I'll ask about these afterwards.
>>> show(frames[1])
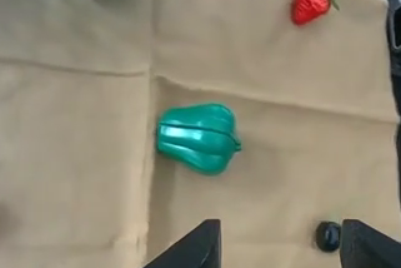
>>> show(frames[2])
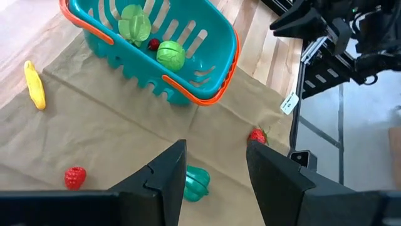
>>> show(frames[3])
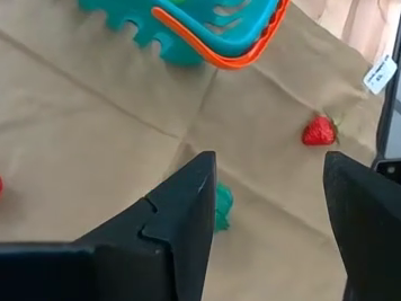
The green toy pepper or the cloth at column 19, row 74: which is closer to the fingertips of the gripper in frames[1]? The green toy pepper
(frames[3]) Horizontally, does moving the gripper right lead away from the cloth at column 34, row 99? Yes
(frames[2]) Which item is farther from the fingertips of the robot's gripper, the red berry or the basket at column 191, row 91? The red berry
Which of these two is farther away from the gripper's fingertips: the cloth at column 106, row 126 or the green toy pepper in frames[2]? The cloth
